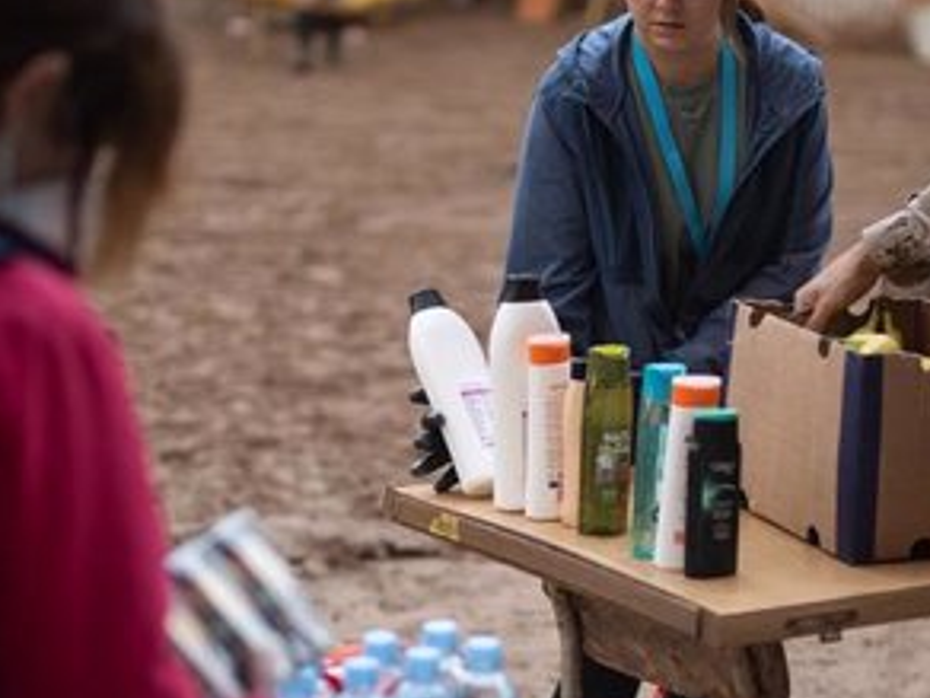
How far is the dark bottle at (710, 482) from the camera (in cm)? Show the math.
Opposite edges: (717, 408), (713, 579)
Physical span ≈ 24.8 cm
Span in pixels = √((717 − 713)² + (579 − 408)²) = 171 px
Focal length ≈ 2590 px
Distance from the camera = focal length × physical span ÷ span in pixels = 2590 × 24.8 ÷ 171 = 375.6 cm
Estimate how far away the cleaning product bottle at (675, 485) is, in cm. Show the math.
Opposite edges: (699, 374), (670, 571)
Physical span ≈ 29.0 cm
Span in pixels = √((699 − 670)² + (571 − 374)²) = 199 px
Distance from the camera = focal length × physical span ÷ span in pixels = 2590 × 29.0 ÷ 199 = 377.4 cm
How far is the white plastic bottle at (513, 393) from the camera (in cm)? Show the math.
Opposite edges: (538, 284), (493, 502)
Physical span ≈ 35.8 cm
Span in pixels = √((538 − 493)² + (502 − 284)²) = 223 px
Distance from the camera = focal length × physical span ÷ span in pixels = 2590 × 35.8 ÷ 223 = 415.8 cm
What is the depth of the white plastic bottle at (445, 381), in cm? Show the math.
Opposite edges: (440, 293), (457, 493)
Physical span ≈ 33.3 cm
Span in pixels = √((457 − 440)² + (493 − 293)²) = 201 px
Distance from the camera = focal length × physical span ÷ span in pixels = 2590 × 33.3 ÷ 201 = 429.1 cm
